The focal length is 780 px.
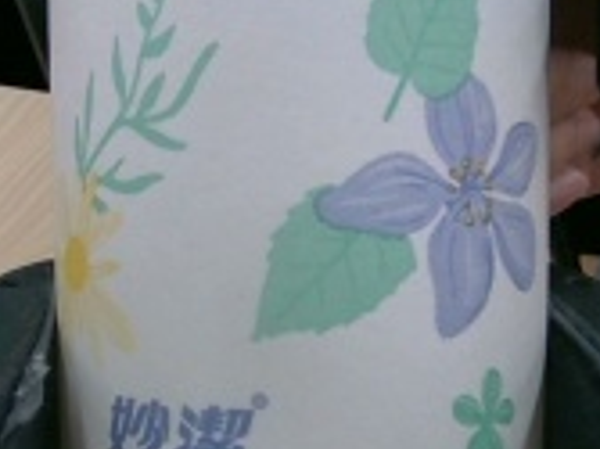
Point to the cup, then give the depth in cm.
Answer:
[296, 281], 7.1 cm

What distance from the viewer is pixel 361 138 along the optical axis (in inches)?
2.83

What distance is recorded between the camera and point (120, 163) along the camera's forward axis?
74 millimetres

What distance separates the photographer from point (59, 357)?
0.08 m

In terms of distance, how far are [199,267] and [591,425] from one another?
4.3 centimetres

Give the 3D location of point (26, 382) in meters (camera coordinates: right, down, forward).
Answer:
(-0.027, 0.016, 0.075)

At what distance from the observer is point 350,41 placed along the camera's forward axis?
71 millimetres

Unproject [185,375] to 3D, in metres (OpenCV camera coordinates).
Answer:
(-0.011, 0.014, 0.072)

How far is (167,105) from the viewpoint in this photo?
7.2 centimetres

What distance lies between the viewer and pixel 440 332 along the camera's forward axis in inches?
2.94

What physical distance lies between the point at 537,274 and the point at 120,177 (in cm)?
4.4

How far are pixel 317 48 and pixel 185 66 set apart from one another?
0.01 m

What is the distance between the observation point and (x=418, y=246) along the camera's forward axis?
0.07 metres

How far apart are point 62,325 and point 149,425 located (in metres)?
0.02

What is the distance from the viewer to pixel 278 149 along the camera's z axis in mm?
71
